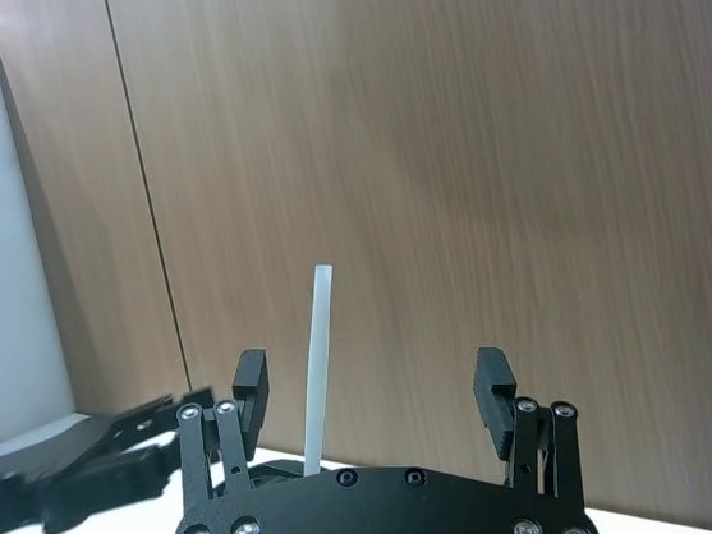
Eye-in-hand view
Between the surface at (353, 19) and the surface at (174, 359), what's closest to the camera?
the surface at (353, 19)
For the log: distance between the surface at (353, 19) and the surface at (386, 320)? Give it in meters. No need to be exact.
0.22 meters
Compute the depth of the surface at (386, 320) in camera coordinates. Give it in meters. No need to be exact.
0.39 meters
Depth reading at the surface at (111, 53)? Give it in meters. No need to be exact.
0.53 meters
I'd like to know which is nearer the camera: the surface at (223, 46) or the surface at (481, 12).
the surface at (481, 12)
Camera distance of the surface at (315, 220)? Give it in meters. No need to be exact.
0.41 meters
